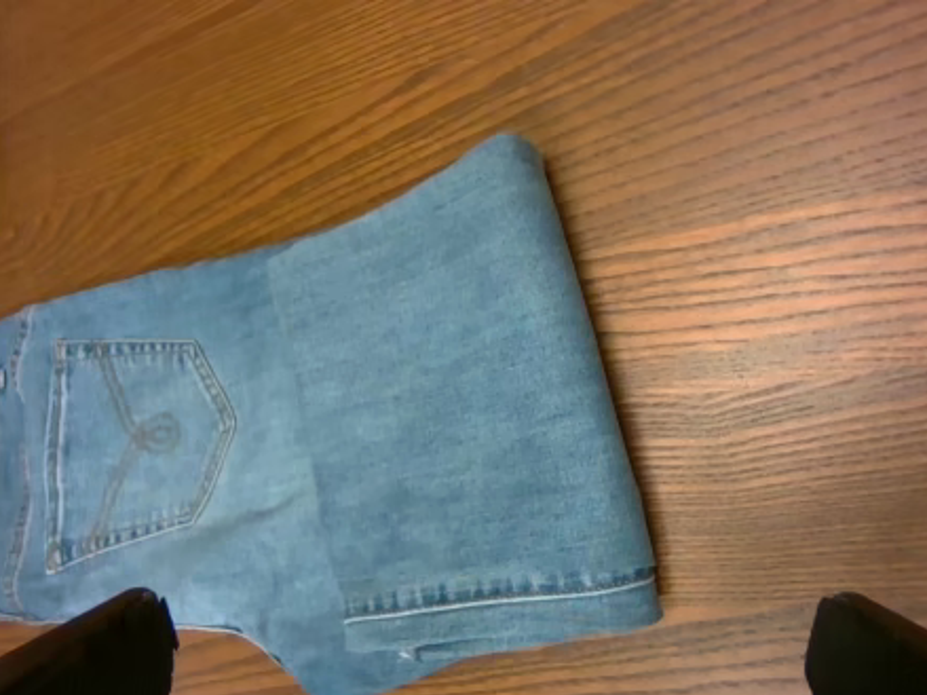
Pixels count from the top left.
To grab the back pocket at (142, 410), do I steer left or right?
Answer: left
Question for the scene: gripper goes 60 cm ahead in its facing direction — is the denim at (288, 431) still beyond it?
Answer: No
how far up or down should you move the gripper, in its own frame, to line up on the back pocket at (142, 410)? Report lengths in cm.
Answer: 12.4 down
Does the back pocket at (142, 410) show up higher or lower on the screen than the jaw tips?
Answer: Higher
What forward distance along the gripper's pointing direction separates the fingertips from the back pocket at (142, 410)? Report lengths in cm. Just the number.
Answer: 30.4
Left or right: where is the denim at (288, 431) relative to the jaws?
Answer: left
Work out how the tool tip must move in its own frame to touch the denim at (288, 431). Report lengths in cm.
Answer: 11.3 left, 11.3 down and 25.8 forward
